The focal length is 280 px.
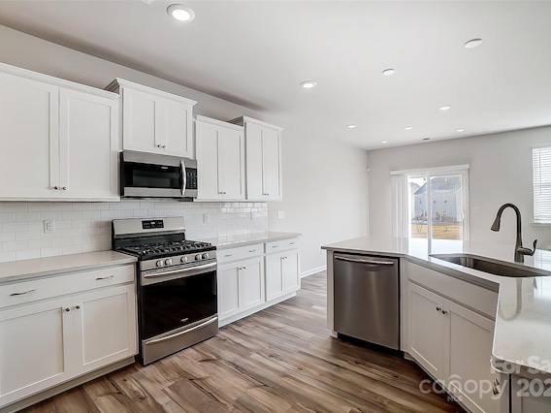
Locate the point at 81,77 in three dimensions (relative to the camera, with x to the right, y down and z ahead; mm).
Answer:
(-1748, -1171, 2578)

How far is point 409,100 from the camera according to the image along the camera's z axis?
3704mm

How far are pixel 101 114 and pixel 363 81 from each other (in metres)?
2.63

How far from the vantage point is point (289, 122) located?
15.8 ft

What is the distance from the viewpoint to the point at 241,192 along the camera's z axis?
3.61m

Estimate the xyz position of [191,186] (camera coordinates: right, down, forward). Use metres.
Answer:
(-0.89, -0.21, 3.00)

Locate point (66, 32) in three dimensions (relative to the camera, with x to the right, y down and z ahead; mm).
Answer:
(-1676, -1397, 2289)

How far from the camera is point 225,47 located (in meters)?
2.46

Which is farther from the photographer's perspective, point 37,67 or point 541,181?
point 541,181

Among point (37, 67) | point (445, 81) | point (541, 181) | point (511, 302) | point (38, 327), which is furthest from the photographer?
point (541, 181)

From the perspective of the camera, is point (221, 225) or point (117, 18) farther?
point (221, 225)

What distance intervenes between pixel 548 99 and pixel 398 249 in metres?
3.32

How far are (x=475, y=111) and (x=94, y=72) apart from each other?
16.2 ft

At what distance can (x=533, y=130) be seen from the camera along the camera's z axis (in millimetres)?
5117

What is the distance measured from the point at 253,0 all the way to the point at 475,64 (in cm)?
227

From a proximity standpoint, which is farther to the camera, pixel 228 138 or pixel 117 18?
pixel 228 138

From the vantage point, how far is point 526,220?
5200 millimetres

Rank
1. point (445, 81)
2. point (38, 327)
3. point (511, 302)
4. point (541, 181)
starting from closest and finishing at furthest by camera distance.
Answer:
point (511, 302) < point (38, 327) < point (445, 81) < point (541, 181)

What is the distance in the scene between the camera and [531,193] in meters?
5.15

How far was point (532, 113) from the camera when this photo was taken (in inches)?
168

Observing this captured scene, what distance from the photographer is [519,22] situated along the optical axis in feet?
6.90

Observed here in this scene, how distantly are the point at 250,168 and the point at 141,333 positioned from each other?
222 cm

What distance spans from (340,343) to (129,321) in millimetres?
1912
